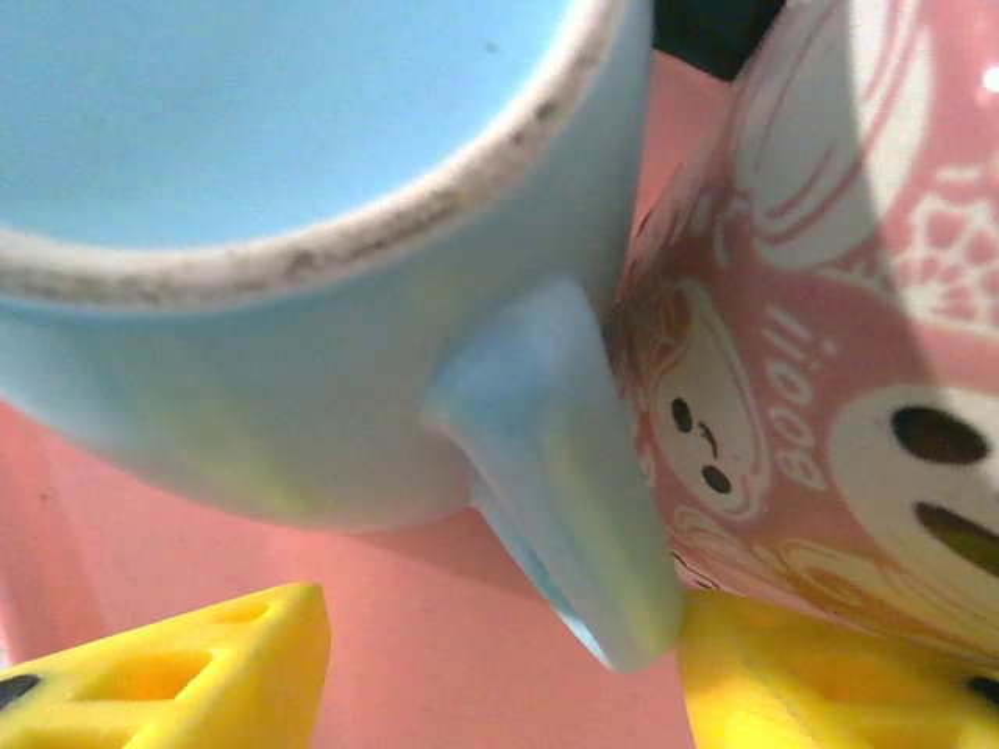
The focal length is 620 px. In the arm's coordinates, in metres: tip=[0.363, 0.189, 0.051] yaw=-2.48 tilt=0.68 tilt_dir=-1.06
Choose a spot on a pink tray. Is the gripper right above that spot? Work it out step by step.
Pink tray: at (453, 656)
Going straight down, the gripper lands at: (483, 594)
Gap right in the image ≈ -0.006 m
Gap up in the image ≈ -0.011 m
Image right, in the arm's axes = (cos(yaw), sin(yaw)) = (cos(-2.48), sin(-2.48)) = (-0.789, -0.614)
Image up, in the arm's axes = (-sin(yaw), cos(yaw)) = (0.614, -0.789)
Move = gap right × image right + gap up × image up = -0.006 × (-0.789, -0.614) + (-0.011) × (0.614, -0.789) = (-0.002, 0.012) m
New position = tip + move = (0.363, 0.189) + (-0.002, 0.012) = (0.361, 0.201) m
Length of the move = √((-0.002)² + 0.012²) = 0.012 m
Lined up (within 0.02 m)? 0.012 < 0.02, so yes
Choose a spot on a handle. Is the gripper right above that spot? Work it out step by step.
Handle: at (525, 398)
Going straight down, the gripper lands at: (483, 594)
Gap right in the image ≈ -0.004 m
Gap up in the image ≈ 0.024 m
Image right, in the arm's axes = (cos(yaw), sin(yaw)) = (cos(-2.48), sin(-2.48)) = (-0.789, -0.614)
Image up, in the arm's axes = (-sin(yaw), cos(yaw)) = (0.614, -0.789)
Move = gap right × image right + gap up × image up = -0.004 × (-0.789, -0.614) + 0.024 × (0.614, -0.789) = (0.018, -0.016) m
New position = tip + move = (0.363, 0.189) + (0.018, -0.016) = (0.381, 0.173) m
Length of the move = √(0.018² + (-0.016)²) = 0.024 m
Lined up (within 0.02 m)? 0.024 ≥ 0.02, so no
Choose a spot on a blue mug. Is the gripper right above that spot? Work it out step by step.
Blue mug: at (314, 234)
Going straight down, the gripper lands at: (483, 594)
Gap right in the image ≈ -0.020 m
Gap up in the image ≈ 0.033 m
Image right, in the arm's axes = (cos(yaw), sin(yaw)) = (cos(-2.48), sin(-2.48)) = (-0.789, -0.614)
Image up, in the arm's axes = (-sin(yaw), cos(yaw)) = (0.614, -0.789)
Move = gap right × image right + gap up × image up = -0.020 × (-0.789, -0.614) + 0.033 × (0.614, -0.789) = (0.036, -0.014) m
New position = tip + move = (0.363, 0.189) + (0.036, -0.014) = (0.399, 0.175) m
Length of the move = √(0.036² + (-0.014)²) = 0.039 m
Lined up (within 0.02 m)? 0.039 ≥ 0.02, so no
